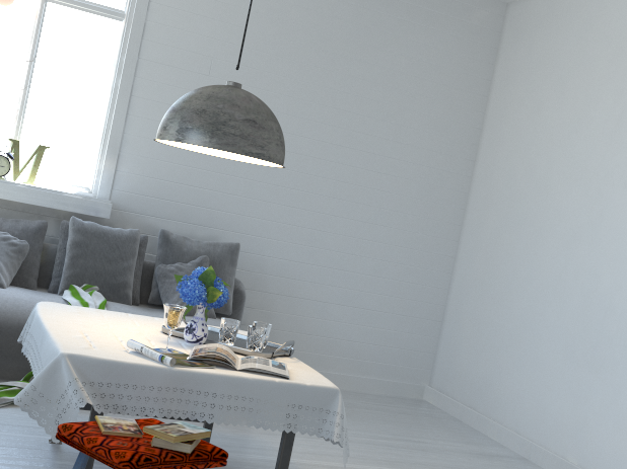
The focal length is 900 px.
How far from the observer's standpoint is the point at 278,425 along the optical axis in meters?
3.62

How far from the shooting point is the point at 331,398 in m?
3.69

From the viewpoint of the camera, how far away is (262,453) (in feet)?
17.1

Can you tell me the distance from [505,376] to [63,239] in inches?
136

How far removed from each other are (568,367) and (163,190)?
338 centimetres

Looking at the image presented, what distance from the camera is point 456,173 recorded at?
26.2 ft

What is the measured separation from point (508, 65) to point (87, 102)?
3.54 meters

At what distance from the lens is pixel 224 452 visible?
3049 mm

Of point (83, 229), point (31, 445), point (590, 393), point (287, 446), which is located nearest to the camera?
point (287, 446)

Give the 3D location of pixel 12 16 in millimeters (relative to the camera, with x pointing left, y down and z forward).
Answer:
(2219, -1613, 6833)

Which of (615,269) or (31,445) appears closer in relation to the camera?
(31,445)

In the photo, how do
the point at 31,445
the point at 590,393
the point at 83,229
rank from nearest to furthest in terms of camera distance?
the point at 31,445 < the point at 590,393 < the point at 83,229

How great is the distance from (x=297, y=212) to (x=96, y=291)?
194 cm

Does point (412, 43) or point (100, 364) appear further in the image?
point (412, 43)

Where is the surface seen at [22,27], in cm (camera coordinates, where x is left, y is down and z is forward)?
(215, -154, 686)

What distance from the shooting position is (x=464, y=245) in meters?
7.93

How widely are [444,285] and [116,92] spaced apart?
10.7 feet

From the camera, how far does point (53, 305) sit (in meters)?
4.52

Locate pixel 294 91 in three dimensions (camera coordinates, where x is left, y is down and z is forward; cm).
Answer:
(15, -118, 747)

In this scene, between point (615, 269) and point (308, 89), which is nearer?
point (615, 269)

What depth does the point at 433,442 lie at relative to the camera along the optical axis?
20.9ft

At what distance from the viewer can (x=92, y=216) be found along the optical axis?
23.1 ft

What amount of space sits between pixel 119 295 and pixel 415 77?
125 inches
